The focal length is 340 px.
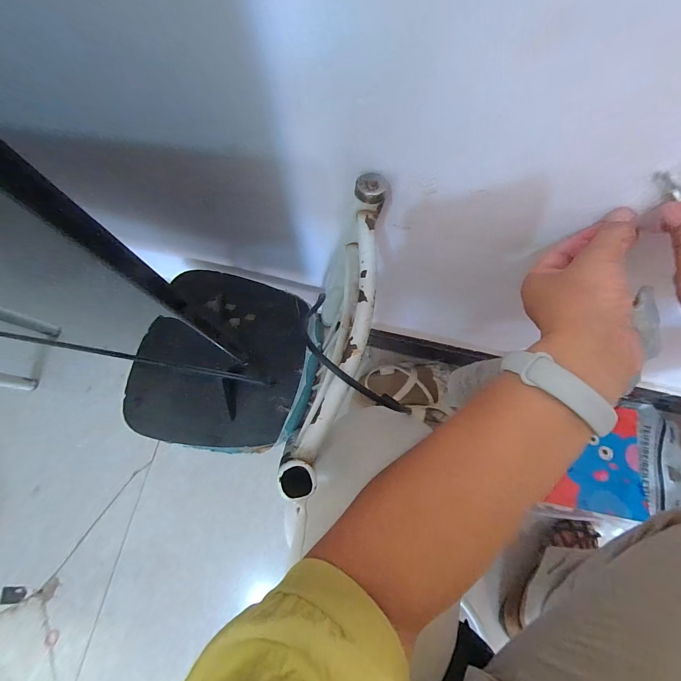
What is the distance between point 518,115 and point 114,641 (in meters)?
0.896

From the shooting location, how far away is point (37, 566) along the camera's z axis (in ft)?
2.633

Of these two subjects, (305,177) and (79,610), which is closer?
(305,177)

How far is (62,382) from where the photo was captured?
76.3cm

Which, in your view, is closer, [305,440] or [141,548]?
[305,440]

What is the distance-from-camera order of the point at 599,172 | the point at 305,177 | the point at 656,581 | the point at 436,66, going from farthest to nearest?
the point at 656,581 > the point at 305,177 > the point at 599,172 > the point at 436,66

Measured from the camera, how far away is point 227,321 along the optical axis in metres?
0.493

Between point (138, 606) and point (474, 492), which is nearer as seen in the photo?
point (474, 492)

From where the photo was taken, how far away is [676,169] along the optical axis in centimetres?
21.1

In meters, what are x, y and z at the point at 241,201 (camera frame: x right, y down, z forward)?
(-0.175, -0.246, 0.597)

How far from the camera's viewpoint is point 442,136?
24.0 centimetres

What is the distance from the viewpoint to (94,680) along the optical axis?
1.807ft

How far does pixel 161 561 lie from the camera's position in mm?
618

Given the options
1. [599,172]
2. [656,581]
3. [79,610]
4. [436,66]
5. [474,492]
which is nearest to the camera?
[474,492]

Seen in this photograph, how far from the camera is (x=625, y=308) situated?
200 millimetres

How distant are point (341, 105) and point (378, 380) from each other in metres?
0.492

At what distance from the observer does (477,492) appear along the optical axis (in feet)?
0.613

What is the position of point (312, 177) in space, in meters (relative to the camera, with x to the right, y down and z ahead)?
(-0.025, -0.145, 0.299)

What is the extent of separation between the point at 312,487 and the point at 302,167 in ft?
0.834

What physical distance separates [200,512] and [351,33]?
0.755 meters

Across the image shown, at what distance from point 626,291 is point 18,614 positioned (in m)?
0.939

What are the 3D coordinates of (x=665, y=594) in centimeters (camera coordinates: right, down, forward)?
(31.5, 24.6, 32.6)

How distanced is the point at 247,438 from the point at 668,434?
770 mm
